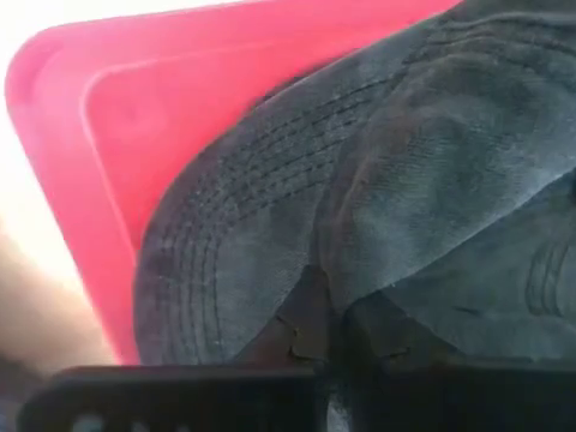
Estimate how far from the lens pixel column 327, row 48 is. 19 cm
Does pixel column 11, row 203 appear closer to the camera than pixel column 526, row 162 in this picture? No
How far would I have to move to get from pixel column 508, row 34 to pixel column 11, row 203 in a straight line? 19 cm
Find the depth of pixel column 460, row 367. 4 cm
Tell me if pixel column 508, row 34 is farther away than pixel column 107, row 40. No
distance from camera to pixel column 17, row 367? 18 cm
